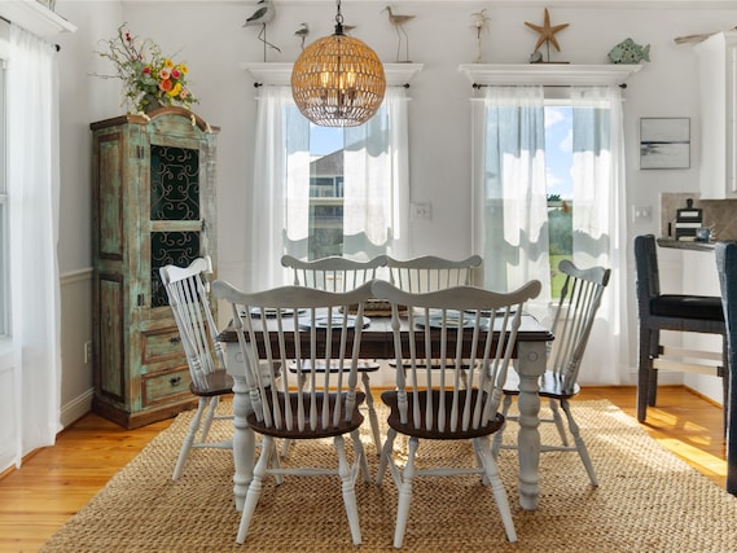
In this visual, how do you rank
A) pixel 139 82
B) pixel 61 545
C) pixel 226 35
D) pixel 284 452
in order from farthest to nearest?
pixel 226 35, pixel 139 82, pixel 284 452, pixel 61 545

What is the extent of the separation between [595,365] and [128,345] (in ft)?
10.4

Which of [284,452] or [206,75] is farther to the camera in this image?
[206,75]

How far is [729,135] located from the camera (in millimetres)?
4448

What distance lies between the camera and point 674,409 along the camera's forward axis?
13.7 ft

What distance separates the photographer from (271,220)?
462cm

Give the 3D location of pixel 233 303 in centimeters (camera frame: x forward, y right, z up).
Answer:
(228, -46, -9)

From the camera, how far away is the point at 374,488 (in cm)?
286

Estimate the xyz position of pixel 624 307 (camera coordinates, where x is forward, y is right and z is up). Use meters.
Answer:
(4.72, 1.81, -0.22)

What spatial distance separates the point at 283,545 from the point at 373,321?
96cm

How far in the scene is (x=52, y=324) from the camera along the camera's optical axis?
3.36 meters

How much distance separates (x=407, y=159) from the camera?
4649 mm

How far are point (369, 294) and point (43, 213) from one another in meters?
1.97

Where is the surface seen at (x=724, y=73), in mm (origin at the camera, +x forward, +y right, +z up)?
(4416, 2357, 1346)

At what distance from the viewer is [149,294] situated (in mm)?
3860

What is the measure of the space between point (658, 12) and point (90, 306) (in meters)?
4.31

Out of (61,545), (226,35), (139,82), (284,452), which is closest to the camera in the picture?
(61,545)

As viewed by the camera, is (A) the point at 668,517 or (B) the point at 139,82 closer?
(A) the point at 668,517

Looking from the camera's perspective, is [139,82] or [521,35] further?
[521,35]

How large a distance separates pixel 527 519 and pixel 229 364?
4.24 feet

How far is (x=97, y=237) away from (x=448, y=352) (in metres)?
2.37

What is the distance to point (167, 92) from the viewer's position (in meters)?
3.93

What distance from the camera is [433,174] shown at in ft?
15.5
